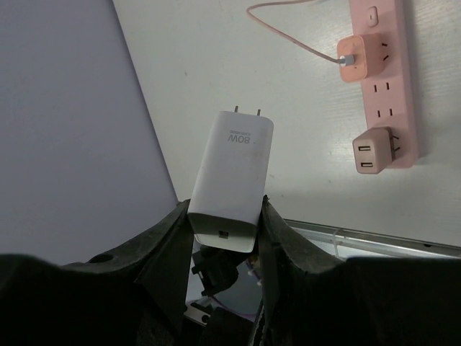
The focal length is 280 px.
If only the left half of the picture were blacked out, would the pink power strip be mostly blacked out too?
No
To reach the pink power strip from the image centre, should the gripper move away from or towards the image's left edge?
Away from
